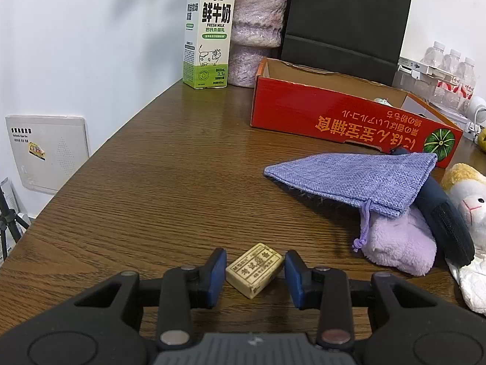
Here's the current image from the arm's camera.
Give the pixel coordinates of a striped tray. not in this picture
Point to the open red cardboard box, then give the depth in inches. (x=335, y=120), 13.7 in
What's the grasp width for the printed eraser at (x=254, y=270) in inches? 0.9 in
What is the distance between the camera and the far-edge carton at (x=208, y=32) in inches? 17.6 in
